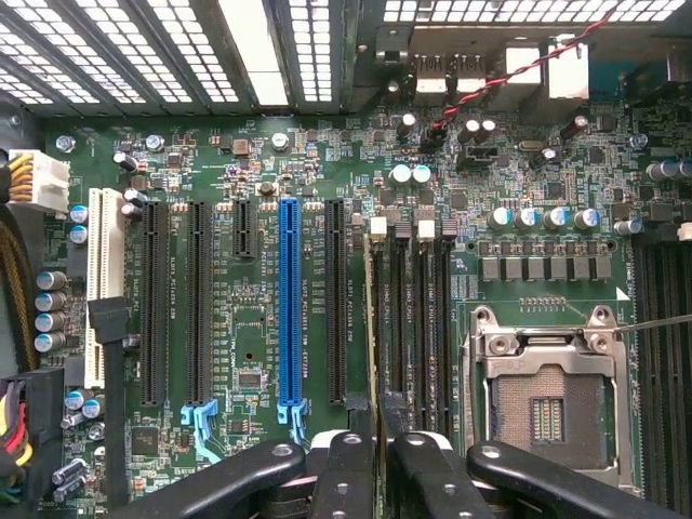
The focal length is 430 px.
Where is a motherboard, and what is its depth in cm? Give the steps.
Pixel: (310, 267)
Endpoints: (64, 318), (634, 299)
Apparent size = sqrt((634 - 64)^2 + (318 - 299)^2) = 570 px
Real size ≈ 26.5 cm
Depth = focal length * real size / apparent size = 430 * 26.5 / 570 = 20.0 cm
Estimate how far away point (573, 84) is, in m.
0.174
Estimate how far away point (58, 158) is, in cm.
19.9
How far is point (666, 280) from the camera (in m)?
0.197
